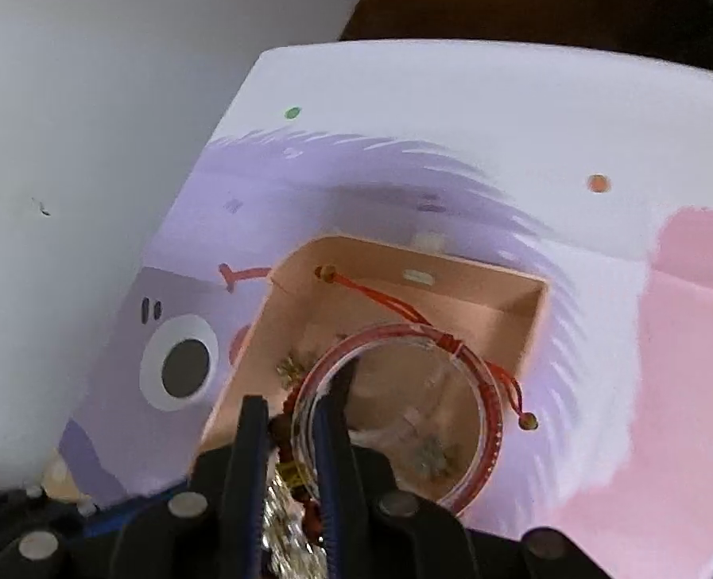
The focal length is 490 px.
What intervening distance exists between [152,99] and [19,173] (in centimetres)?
30.4

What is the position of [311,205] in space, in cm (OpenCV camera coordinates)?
(-2.9, -5.5, 31.6)

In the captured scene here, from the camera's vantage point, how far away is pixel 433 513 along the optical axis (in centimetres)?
8.0

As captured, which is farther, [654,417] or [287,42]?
[287,42]

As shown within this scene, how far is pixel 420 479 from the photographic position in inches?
8.31

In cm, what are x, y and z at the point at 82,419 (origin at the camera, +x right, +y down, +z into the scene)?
(-20.1, 9.9, 31.1)

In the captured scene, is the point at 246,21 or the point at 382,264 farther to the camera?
the point at 246,21

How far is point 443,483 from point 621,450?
87 millimetres

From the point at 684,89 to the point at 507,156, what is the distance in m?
0.141

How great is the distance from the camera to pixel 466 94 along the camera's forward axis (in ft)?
1.008

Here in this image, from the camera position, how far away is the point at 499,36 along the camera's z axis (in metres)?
1.222

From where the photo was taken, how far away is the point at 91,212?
75.8 centimetres

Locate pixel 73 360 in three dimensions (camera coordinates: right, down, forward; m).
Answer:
(-0.517, 0.135, 0.782)

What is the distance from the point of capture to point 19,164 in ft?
2.007

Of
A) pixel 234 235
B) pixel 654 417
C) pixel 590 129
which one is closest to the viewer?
pixel 654 417

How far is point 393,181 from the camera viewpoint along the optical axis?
30.1 centimetres

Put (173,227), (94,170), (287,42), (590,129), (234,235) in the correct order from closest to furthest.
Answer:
1. (590,129)
2. (234,235)
3. (173,227)
4. (94,170)
5. (287,42)

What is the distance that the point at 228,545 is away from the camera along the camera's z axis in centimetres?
7.1

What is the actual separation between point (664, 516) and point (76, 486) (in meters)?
0.365

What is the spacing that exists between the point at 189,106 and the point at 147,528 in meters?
0.975

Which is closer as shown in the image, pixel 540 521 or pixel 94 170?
pixel 540 521

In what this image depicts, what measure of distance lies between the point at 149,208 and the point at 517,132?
77.5 centimetres

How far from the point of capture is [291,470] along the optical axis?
12.5 centimetres
